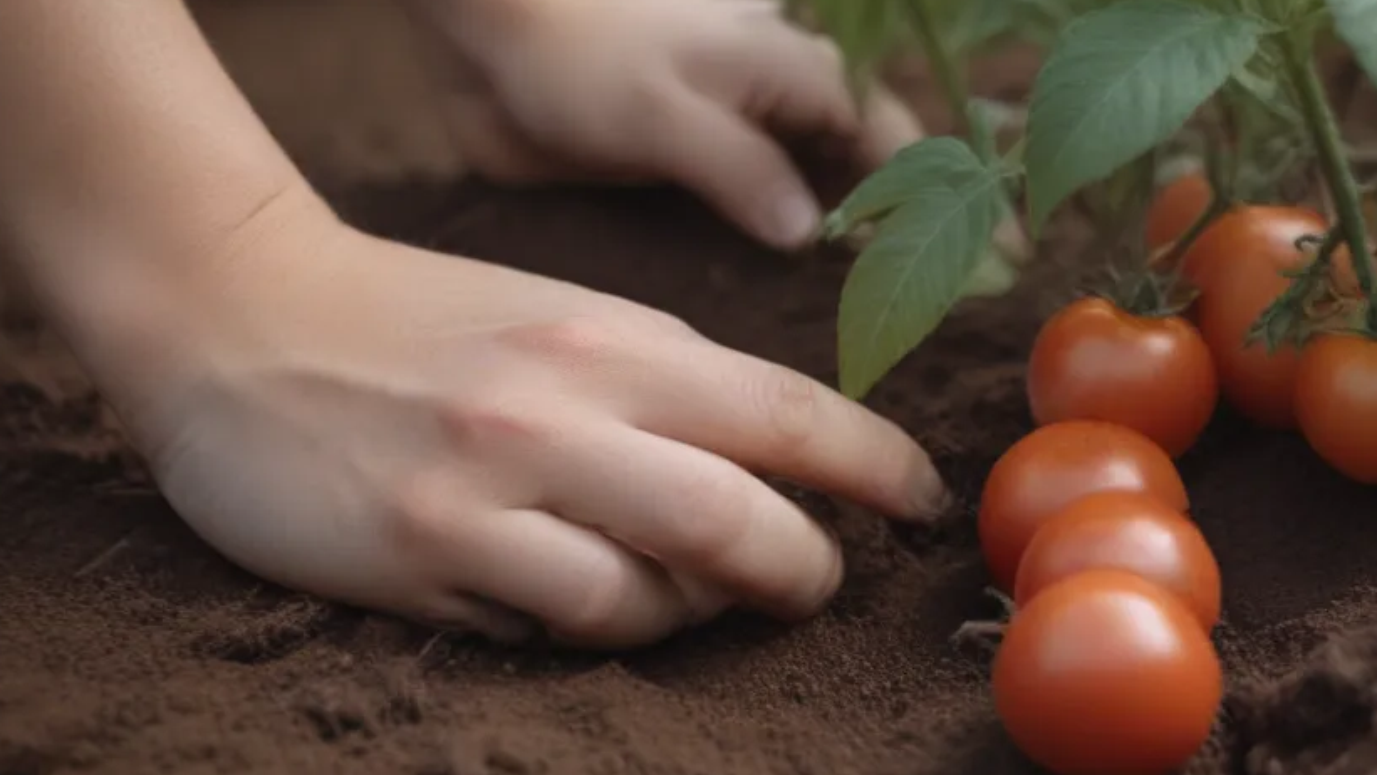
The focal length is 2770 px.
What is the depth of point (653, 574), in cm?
62.1
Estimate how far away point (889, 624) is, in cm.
64.8
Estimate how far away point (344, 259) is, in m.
0.648
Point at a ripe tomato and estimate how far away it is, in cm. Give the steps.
Pixel: (1107, 681)
Edges: (1000, 651), (1216, 710)
Size in the image = sqrt((1216 - 1000)**2 + (710 - 651)**2) = 224 px
Real size ~ 4.6 cm
Depth = focal length * real size / size in the image = 2770 * 4.6 / 224 = 56.9 cm
